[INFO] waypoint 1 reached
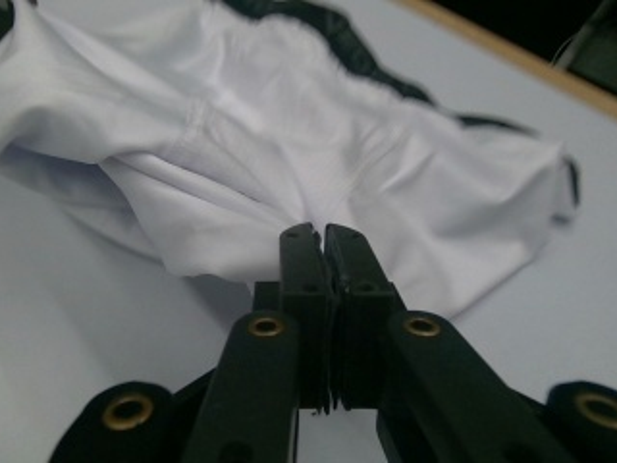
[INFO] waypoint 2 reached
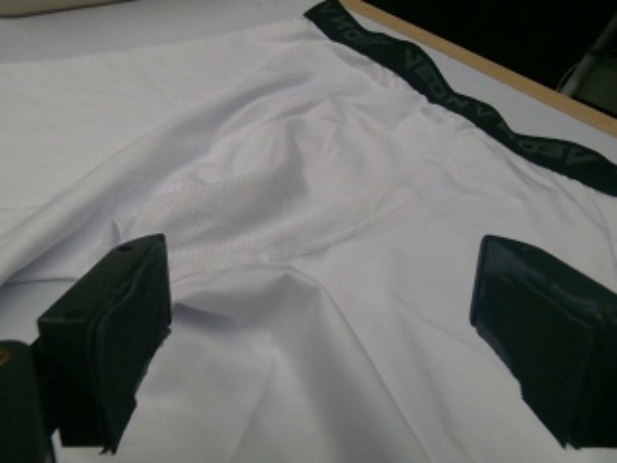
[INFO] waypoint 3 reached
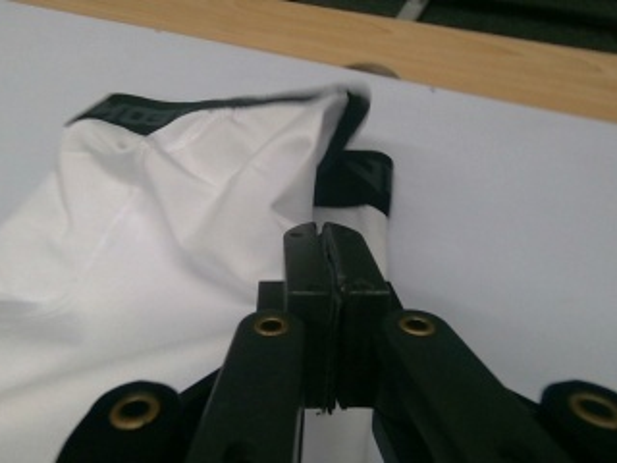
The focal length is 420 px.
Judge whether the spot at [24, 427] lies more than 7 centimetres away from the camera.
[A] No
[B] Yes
B
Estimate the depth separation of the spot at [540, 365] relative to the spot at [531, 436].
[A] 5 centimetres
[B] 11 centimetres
B
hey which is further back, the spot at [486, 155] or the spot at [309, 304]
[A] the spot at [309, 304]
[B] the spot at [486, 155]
B
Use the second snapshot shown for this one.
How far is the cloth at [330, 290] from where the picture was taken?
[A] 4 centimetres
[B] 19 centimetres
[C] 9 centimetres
B
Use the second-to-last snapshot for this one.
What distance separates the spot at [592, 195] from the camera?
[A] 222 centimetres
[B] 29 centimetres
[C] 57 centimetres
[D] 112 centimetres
B
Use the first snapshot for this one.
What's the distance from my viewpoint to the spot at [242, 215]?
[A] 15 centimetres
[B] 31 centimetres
A
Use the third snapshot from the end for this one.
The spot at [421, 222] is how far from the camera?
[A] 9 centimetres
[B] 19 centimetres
B
